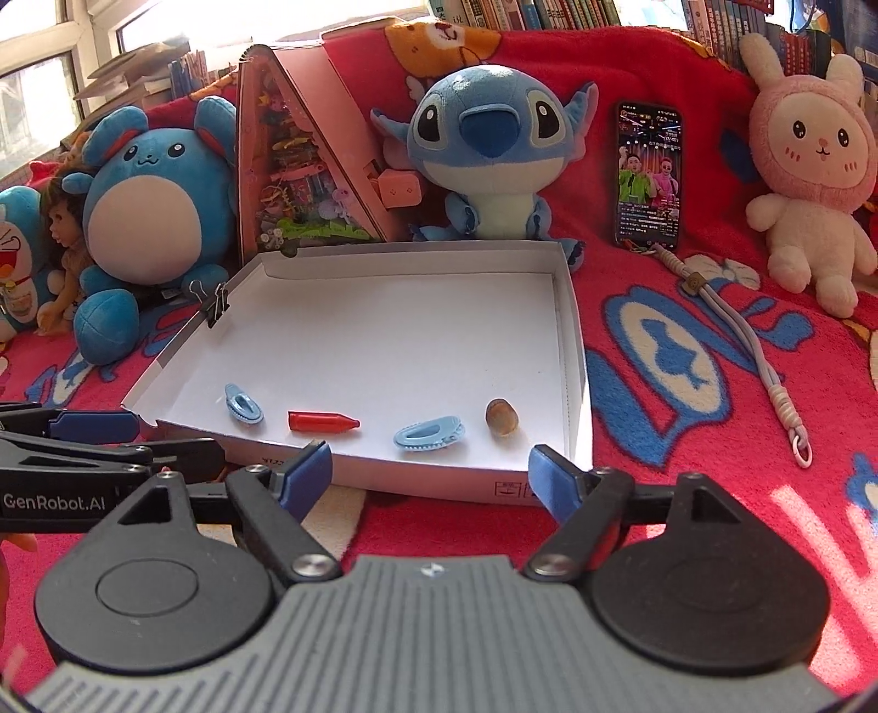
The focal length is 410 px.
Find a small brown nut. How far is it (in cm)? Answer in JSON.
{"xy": [501, 417], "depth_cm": 22.4}
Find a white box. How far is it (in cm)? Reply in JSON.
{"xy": [394, 335], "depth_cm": 31.1}
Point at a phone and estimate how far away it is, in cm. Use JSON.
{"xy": [647, 132], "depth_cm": 34.8}
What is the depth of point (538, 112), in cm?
28.7
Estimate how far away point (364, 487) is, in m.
0.207
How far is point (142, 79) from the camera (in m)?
0.344
